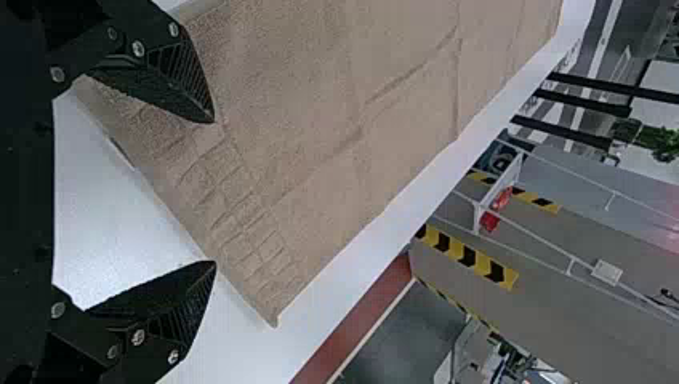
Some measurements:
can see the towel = Yes
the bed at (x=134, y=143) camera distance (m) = Can't see any bed
